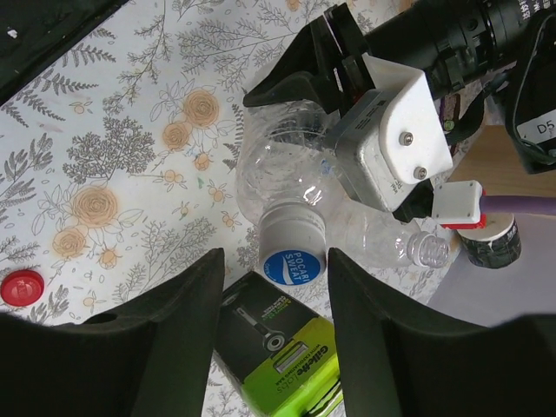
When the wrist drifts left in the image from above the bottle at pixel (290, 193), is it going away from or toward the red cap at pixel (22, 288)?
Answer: toward
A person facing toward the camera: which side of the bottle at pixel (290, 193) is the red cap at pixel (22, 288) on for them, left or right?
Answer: right
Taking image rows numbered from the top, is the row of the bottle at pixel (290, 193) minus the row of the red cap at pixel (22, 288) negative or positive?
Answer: negative
